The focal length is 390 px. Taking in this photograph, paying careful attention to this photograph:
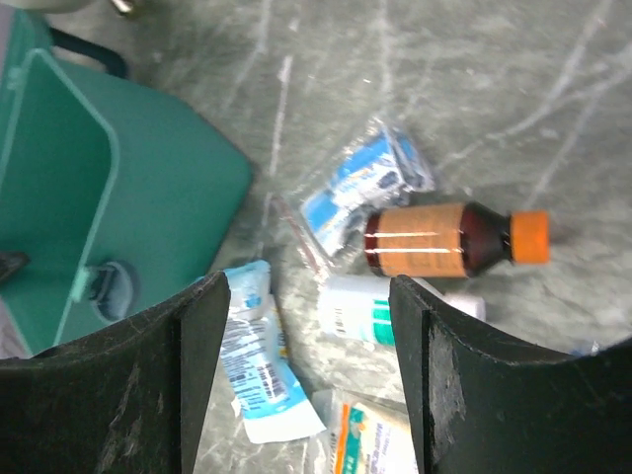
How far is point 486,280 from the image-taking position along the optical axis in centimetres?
24.2

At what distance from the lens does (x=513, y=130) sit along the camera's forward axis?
0.757 ft

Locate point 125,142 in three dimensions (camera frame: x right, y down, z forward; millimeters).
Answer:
(-124, -57, 242)

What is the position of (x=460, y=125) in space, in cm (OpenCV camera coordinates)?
(8.8, -6.9, 24.7)

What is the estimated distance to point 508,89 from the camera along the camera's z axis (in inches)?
9.10

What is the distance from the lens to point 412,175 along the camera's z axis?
9.75 inches

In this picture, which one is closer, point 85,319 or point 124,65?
point 85,319

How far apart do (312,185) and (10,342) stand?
0.656m

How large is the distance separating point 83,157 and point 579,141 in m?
0.405

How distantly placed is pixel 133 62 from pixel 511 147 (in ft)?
1.334

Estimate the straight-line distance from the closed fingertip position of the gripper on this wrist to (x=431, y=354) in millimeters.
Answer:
64

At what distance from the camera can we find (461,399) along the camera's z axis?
0.241 ft

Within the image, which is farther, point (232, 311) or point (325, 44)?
point (232, 311)

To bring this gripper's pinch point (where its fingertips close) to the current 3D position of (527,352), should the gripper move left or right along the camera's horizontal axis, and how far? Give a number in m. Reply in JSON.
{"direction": "right", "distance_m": 0.041}

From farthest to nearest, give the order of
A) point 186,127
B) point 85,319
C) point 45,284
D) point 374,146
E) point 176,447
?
point 45,284 → point 186,127 → point 85,319 → point 374,146 → point 176,447

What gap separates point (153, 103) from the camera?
32.7 cm

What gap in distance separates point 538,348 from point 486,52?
21.7 cm

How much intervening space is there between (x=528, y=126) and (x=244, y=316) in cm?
24.3

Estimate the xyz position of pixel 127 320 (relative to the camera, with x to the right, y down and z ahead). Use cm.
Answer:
(-4.9, 2.2, 9.8)

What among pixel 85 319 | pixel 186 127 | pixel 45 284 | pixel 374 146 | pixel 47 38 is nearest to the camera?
pixel 374 146

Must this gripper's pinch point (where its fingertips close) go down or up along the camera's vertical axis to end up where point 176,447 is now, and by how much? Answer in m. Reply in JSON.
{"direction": "down", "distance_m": 0.037}

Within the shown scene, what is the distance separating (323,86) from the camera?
0.300 metres

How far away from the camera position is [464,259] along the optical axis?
0.209 m

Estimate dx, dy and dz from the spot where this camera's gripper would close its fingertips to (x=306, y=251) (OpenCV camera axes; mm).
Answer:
(-10, -3, 164)

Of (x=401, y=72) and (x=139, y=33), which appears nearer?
(x=401, y=72)

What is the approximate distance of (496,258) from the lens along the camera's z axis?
0.681 feet

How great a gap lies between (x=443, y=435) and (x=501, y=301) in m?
0.174
